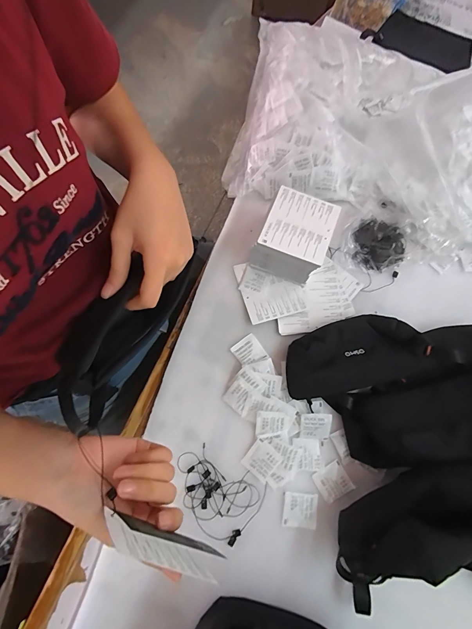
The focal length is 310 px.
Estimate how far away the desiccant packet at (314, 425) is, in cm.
40.5
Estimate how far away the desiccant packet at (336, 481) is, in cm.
40.0
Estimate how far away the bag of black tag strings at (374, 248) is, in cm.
47.6
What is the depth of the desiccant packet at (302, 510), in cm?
38.5
